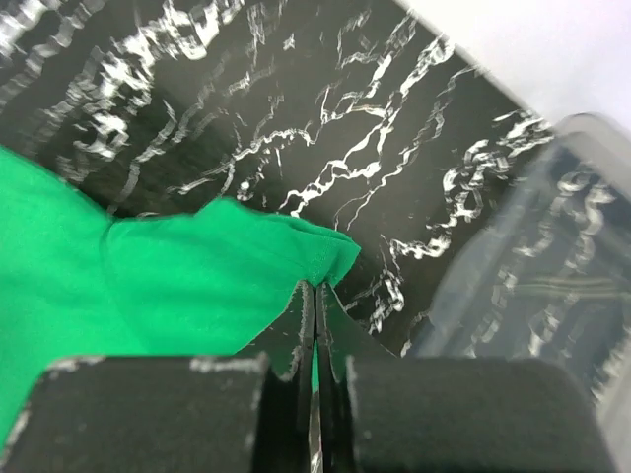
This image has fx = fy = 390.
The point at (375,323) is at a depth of thirty-eight centimetres.
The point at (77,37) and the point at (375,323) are forty centimetres apart.
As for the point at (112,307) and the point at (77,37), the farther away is the point at (77,37).
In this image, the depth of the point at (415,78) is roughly forty-three centimetres.
